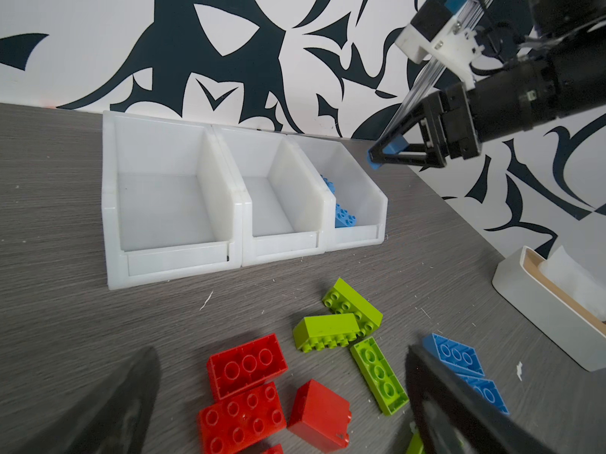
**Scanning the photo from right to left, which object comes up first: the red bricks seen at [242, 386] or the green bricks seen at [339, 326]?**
the green bricks

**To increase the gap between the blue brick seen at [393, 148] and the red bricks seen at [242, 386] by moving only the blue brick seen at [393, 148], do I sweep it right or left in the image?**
right

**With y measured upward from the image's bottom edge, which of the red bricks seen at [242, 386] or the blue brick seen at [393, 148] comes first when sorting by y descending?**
the blue brick

